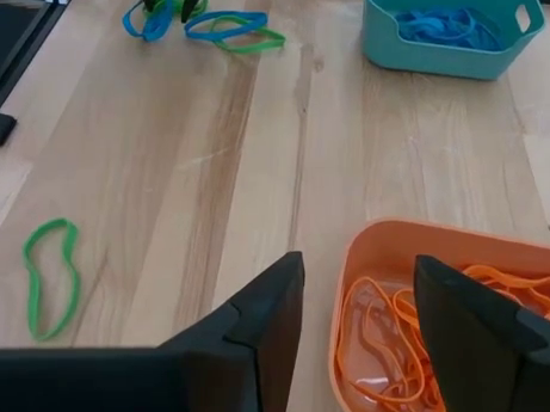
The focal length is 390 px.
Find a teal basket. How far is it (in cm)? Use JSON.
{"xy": [504, 4], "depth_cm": 37.1}
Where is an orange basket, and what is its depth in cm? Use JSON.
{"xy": [387, 246], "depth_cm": 22.0}
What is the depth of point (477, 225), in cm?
28.1
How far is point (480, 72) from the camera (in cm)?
35.1
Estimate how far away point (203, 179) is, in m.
0.275
